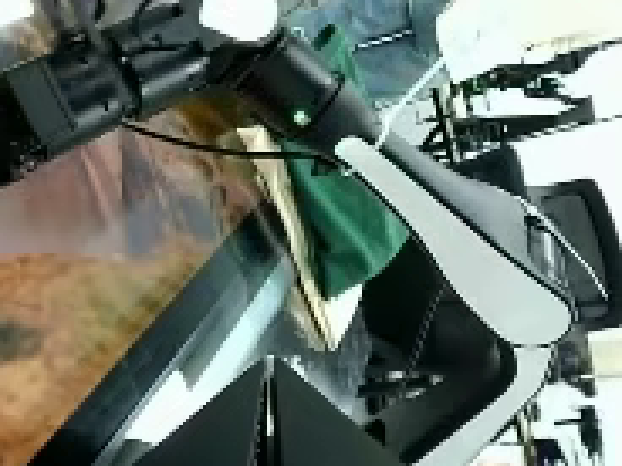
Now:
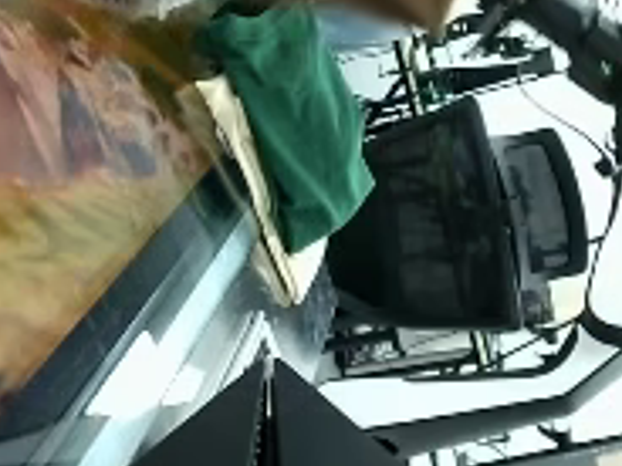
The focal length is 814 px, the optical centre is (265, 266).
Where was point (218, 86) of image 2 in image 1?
[258, 133]
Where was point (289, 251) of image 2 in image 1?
[325, 297]
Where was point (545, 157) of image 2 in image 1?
[585, 208]
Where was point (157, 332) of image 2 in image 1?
[191, 376]
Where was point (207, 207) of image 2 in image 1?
[245, 252]
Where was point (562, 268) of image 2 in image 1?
[601, 319]
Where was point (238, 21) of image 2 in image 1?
hidden
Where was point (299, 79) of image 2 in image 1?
hidden
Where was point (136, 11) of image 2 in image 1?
hidden
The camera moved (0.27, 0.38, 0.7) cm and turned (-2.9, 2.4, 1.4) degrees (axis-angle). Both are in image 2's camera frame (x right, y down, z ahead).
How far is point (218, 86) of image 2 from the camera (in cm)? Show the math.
In image 1: (258, 133)
Lens distortion: small
Without the rotation = (258, 133) rotated by (2.9, -2.4, -1.4) degrees = (220, 91)
Shift in y = 91 - 86 = 5 px, too small to triangulate
Estimated depth: about 93.5 cm
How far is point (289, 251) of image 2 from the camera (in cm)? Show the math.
In image 1: (325, 297)
Lens distortion: small
Without the rotation = (325, 297) rotated by (2.9, -2.4, -1.4) degrees = (291, 255)
Shift in y = 255 - 251 = 4 px, too small to triangulate
Estimated depth: about 107.1 cm
